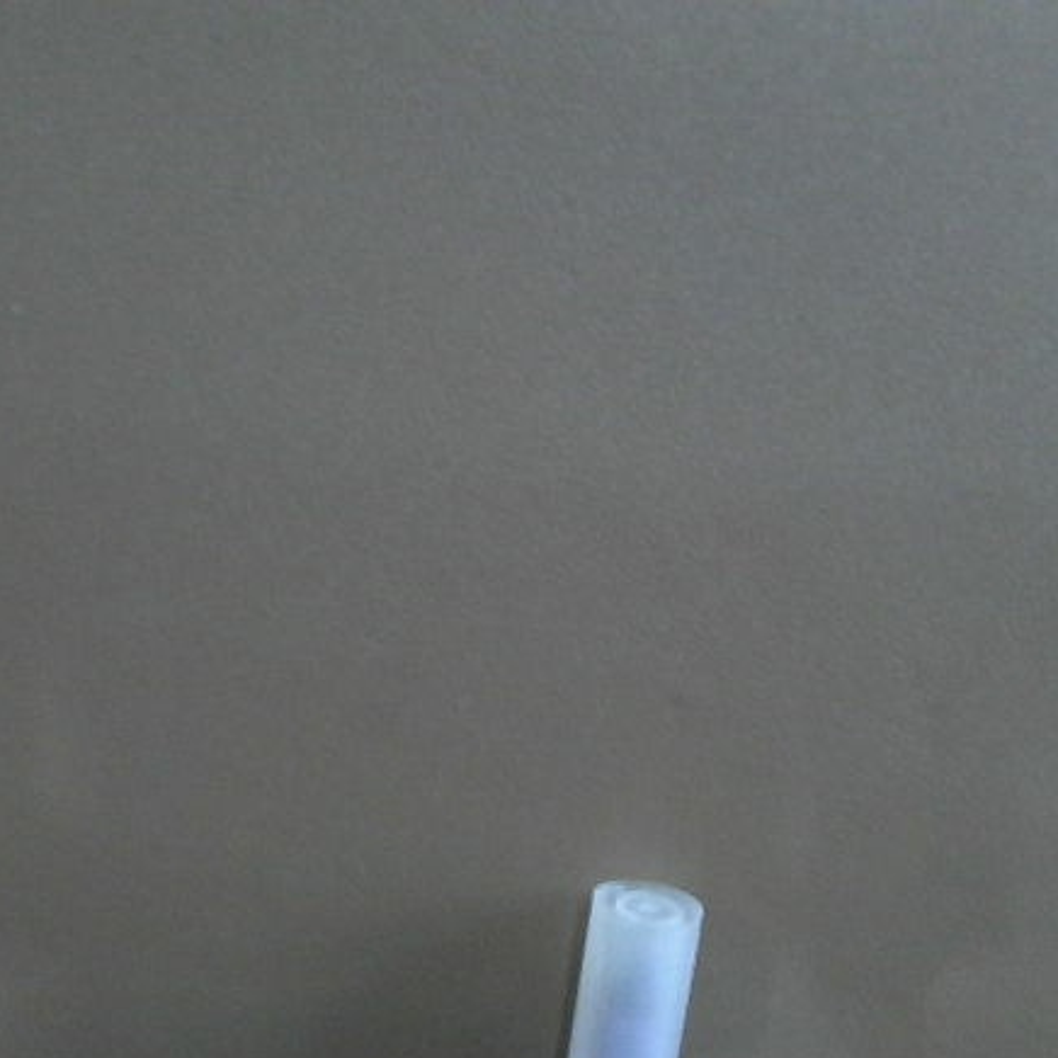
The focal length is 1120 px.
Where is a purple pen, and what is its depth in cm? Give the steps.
Location: (641, 935)
Edges: (573, 1018), (680, 1035)
Size in pixels = sqrt((680 - 573)^2 + (1035 - 1018)^2) = 108 px
Real size ≈ 1.5 cm
Distance = focal length * real size / size in pixels = 1120 * 1.5 / 108 = 15.6 cm
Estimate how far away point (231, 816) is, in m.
0.162
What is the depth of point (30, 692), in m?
0.159
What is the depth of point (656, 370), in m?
0.155
